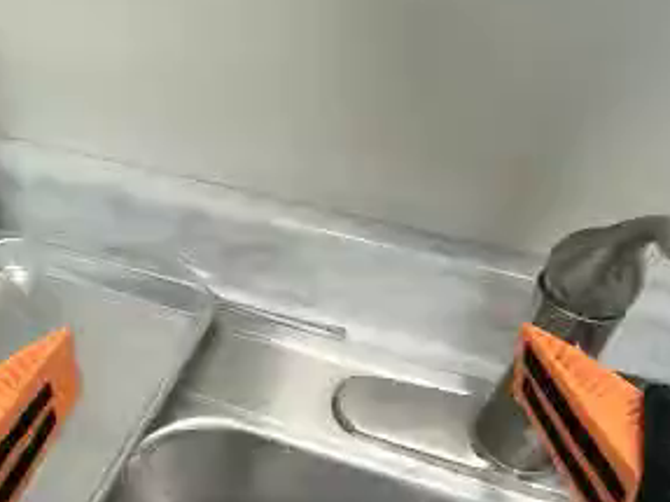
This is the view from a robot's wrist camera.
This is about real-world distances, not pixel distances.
* **pixel column 183, row 255–pixel column 657, row 342 distance:** 38.1 cm
* **distance from camera to pixel column 388, row 463:** 39.9 cm
* **camera range to pixel column 201, row 482:** 42.9 cm
